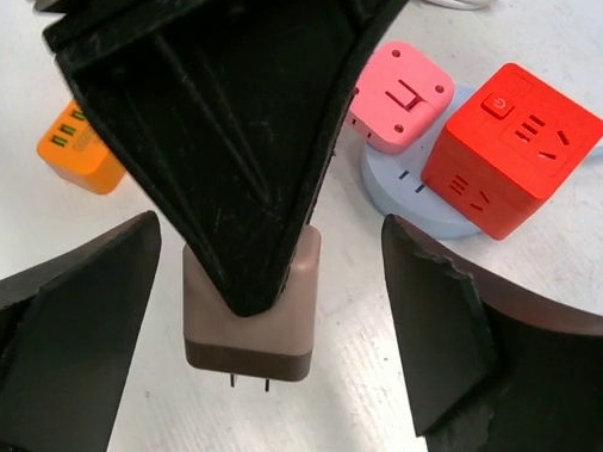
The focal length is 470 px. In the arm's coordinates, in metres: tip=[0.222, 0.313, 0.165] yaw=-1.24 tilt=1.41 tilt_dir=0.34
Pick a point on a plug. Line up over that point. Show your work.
Plug: at (403, 90)
Spot straight below the gripper: (269, 225)
Offset right in the picture ≈ 0.070 m
Offset up in the picture ≈ 0.130 m
Picture right, in the arm's axes = (cos(yaw), sin(yaw)) = (cos(-1.24), sin(-1.24)) = (0.325, -0.946)
Picture up, in the arm's axes = (-sin(yaw), cos(yaw)) = (0.946, 0.325)
Move = offset right × picture right + offset up × picture up = 0.070 × (0.325, -0.946) + 0.130 × (0.946, 0.325) = (0.146, -0.024) m
Goal = tip + move = (0.222, 0.313) + (0.146, -0.024) = (0.368, 0.289) m
Distance to move = √(0.146² + (-0.024)²) = 0.148 m
Lined up already (within 0.02 m)? 0.148 ≥ 0.02, so no
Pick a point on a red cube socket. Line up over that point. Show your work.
Red cube socket: at (507, 149)
Spot straight below the gripper: (269, 225)
Offset right in the picture ≈ 0.107 m
Offset up in the picture ≈ 0.062 m
Picture right, in the arm's axes = (cos(yaw), sin(yaw)) = (cos(-1.24), sin(-1.24)) = (0.325, -0.946)
Picture up, in the arm's axes = (-sin(yaw), cos(yaw)) = (0.946, 0.325)
Move = offset right × picture right + offset up × picture up = 0.107 × (0.325, -0.946) + 0.062 × (0.946, 0.325) = (0.093, -0.081) m
Goal = tip + move = (0.222, 0.313) + (0.093, -0.081) = (0.315, 0.232) m
Distance to move = √(0.093² + (-0.081)²) = 0.123 m
Lined up already (within 0.02 m)? 0.123 ≥ 0.02, so no
